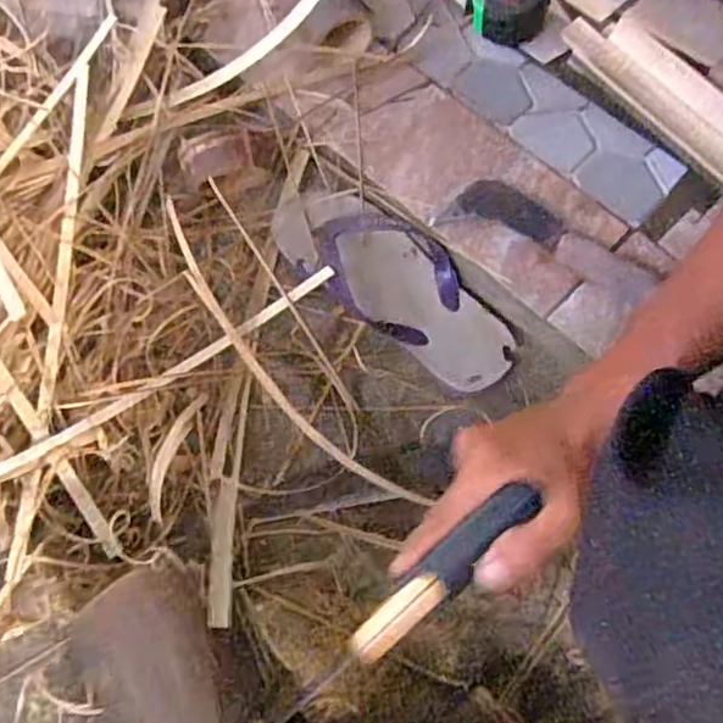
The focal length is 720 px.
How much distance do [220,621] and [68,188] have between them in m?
0.383

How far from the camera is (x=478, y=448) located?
17.26 inches

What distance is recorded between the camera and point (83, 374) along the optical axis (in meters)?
0.604

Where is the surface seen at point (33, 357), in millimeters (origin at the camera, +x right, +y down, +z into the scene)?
(-278, -5, 605)

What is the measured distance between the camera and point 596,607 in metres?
0.569

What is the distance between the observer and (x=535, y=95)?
709 millimetres

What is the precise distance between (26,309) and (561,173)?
1.641 ft

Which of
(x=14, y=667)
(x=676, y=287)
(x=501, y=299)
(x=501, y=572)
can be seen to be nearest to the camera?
(x=501, y=572)

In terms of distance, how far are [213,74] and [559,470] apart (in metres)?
0.498

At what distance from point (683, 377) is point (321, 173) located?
39.9 centimetres

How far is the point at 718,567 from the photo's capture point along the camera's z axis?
16.75 inches

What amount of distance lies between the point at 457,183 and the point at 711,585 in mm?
403

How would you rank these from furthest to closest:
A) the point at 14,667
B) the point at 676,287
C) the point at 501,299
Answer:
the point at 501,299 > the point at 14,667 > the point at 676,287

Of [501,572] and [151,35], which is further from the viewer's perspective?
[151,35]

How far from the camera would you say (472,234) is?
64.9cm

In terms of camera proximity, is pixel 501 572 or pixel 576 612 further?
pixel 576 612

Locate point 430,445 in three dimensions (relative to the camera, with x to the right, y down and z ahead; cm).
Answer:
(5.9, 6.8, 61.3)

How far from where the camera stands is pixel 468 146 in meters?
0.688

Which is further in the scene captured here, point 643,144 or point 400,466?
point 643,144

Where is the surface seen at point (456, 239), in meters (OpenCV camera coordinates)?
(0.088, -0.114, 0.651)

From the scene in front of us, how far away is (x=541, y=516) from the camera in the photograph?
1.345ft

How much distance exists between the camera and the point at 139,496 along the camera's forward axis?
579mm

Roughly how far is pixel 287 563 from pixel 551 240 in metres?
0.355
